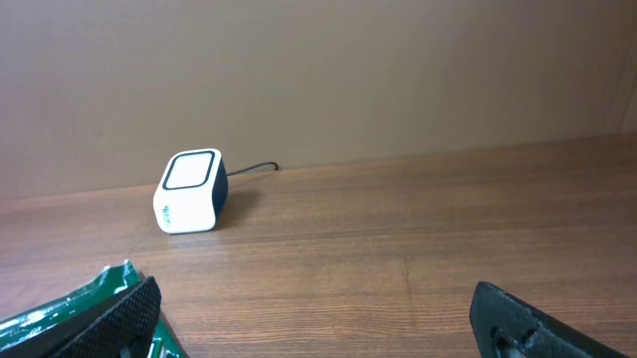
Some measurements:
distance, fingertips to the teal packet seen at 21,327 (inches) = 16
